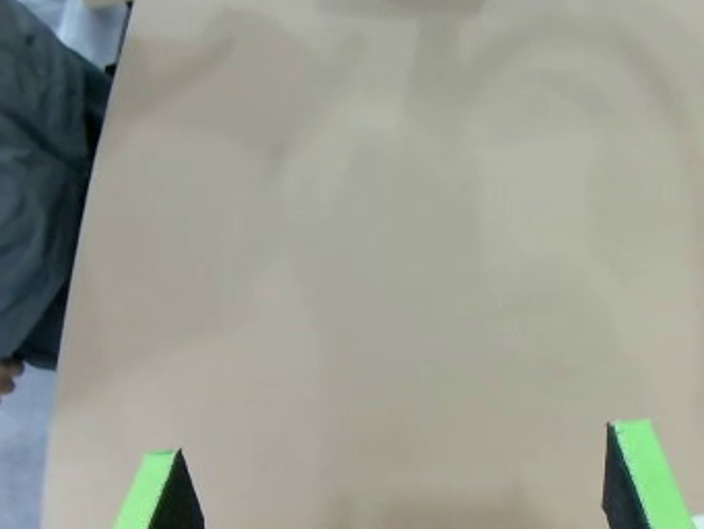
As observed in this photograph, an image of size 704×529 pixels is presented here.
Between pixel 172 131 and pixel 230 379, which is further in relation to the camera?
pixel 172 131

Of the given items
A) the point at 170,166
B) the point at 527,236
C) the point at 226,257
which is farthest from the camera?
the point at 170,166

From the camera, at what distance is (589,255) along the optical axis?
471mm

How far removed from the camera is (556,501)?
0.430m

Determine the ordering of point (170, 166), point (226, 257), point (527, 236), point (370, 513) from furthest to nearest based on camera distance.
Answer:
point (170, 166) > point (226, 257) > point (527, 236) > point (370, 513)

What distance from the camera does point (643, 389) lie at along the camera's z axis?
43.8 cm

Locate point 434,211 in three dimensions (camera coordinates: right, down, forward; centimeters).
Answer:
(5.6, -3.5, 50.4)

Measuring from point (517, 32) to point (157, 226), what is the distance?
30.5 cm

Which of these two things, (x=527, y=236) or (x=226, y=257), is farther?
(x=226, y=257)

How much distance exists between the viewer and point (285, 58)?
56.9 cm

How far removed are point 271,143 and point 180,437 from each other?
0.724 feet

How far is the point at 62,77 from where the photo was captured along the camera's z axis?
0.688m

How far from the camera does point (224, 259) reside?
528 millimetres

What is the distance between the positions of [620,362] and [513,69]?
224 mm

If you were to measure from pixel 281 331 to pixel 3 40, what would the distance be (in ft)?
1.261

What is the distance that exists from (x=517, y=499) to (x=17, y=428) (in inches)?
57.67

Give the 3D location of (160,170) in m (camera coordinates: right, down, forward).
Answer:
(-0.148, -0.072, 0.563)

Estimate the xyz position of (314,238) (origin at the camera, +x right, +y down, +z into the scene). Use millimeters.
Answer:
(-26, -18, 518)

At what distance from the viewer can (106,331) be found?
531 mm

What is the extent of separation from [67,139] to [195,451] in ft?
1.190

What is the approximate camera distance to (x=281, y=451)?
0.477 metres

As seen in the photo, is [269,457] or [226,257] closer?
[269,457]

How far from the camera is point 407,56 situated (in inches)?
21.52
